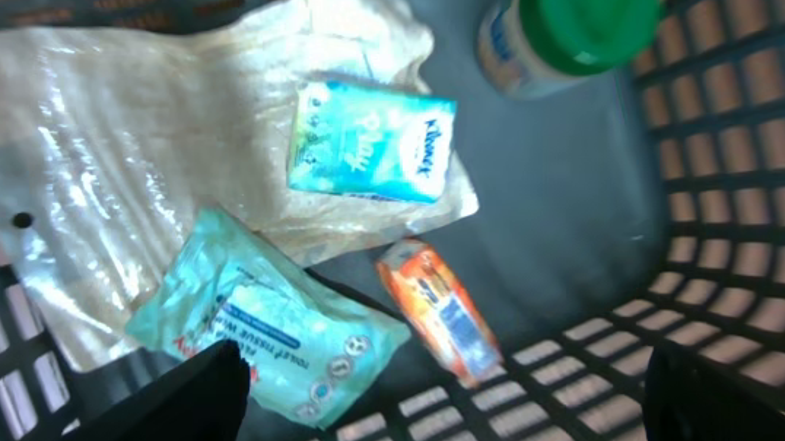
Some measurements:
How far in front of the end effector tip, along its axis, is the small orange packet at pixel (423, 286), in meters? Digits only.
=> 0.123
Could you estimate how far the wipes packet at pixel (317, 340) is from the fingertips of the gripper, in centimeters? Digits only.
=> 16.2
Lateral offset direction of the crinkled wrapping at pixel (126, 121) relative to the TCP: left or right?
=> left
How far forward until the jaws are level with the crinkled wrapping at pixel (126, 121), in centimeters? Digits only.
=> 14.3
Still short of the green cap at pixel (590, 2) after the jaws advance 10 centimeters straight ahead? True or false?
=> true
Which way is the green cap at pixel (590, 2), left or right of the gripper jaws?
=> right
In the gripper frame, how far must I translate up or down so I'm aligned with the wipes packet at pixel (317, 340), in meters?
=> down by 0.099
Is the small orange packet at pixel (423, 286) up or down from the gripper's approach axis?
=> down
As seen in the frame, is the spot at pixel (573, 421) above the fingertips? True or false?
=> false
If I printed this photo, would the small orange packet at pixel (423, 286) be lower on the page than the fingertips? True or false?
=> false
